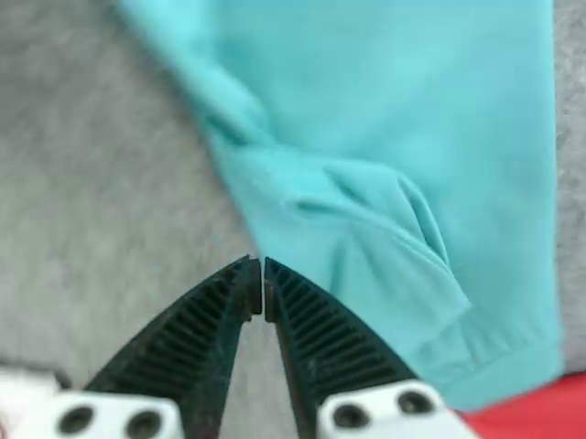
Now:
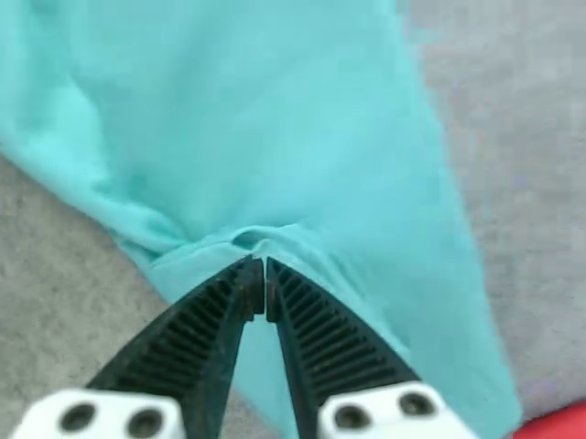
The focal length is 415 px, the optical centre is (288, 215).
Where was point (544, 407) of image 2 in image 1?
[580, 364]
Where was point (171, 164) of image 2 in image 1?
[270, 33]
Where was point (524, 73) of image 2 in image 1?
out of view
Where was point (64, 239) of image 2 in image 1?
[141, 100]
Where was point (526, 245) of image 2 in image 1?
out of view
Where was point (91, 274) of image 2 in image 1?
[161, 145]
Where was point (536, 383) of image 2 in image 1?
[579, 339]
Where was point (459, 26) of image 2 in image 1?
out of view
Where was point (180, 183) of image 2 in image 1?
[275, 57]
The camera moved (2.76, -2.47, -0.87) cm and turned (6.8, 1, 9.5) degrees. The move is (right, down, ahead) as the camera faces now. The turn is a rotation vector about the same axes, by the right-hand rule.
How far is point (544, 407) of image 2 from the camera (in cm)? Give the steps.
In image 1: (580, 364)
Lens distortion: small
With the camera's turn undone = (580, 364) rotated by (-6.8, -1, -9.5) degrees = (607, 367)
Disparity in x = 607 - 544 = 63 px
Pixels from centre = 607 - 288 = 319 px
Depth = (focal length * move right - pixels from centre * move ahead) / disparity = (415 * 2.76 - 319 * (-0.87)) / 63 = (1145.4 - (-277.53)) / 63 = 1422.93 / 63 = 22.6 cm
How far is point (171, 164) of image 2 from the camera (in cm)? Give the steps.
In image 1: (270, 33)
Lens distortion: small
With the camera's turn undone = (270, 33) rotated by (-6.8, -1, -9.5) degrees = (239, 94)
Disparity in y = 94 - 164 = -70 px
Pixels from centre = 94 - 215 = -121 px
Depth = (focal length * move down - pixels from centre * move ahead) / disparity = (415 * (-2.47) - (-121) * (-0.87)) / (-70) = (-1025.05 - 105.27) / (-70) = -1130.32 / (-70) = 16.1 cm
